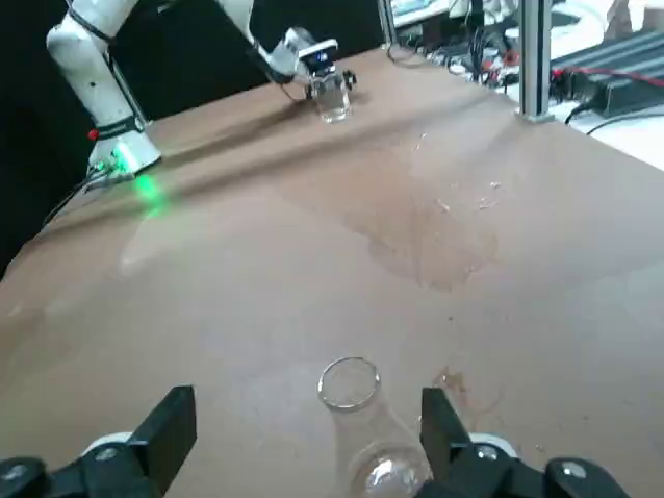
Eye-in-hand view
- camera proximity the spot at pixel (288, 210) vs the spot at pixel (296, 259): the spot at pixel (296, 259)
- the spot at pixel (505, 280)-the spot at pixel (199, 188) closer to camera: the spot at pixel (505, 280)
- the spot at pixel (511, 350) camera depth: 38.0 centimeters
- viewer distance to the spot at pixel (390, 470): 32.3 centimeters
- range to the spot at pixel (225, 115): 153.7 centimeters
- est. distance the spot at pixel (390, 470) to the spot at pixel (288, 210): 50.0 centimeters
